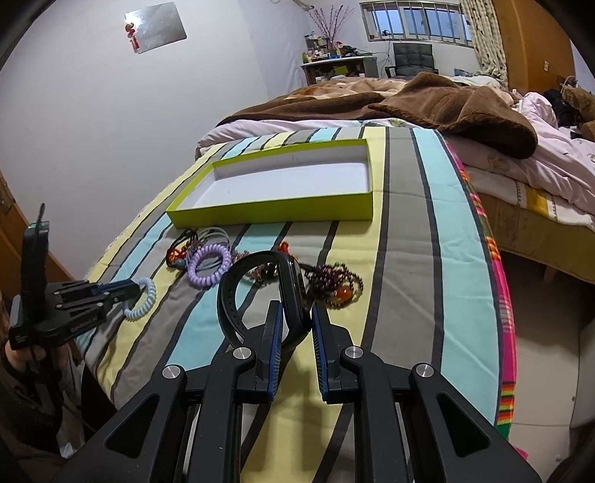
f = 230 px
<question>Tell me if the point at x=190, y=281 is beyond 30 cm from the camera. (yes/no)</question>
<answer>no</answer>
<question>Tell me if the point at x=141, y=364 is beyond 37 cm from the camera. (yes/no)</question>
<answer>no</answer>
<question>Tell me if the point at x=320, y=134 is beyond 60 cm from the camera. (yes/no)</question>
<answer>no</answer>
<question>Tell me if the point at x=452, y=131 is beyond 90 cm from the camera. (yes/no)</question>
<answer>no</answer>
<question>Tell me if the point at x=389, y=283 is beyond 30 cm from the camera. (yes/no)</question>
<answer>no</answer>
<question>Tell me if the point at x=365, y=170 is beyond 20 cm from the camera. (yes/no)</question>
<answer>yes</answer>
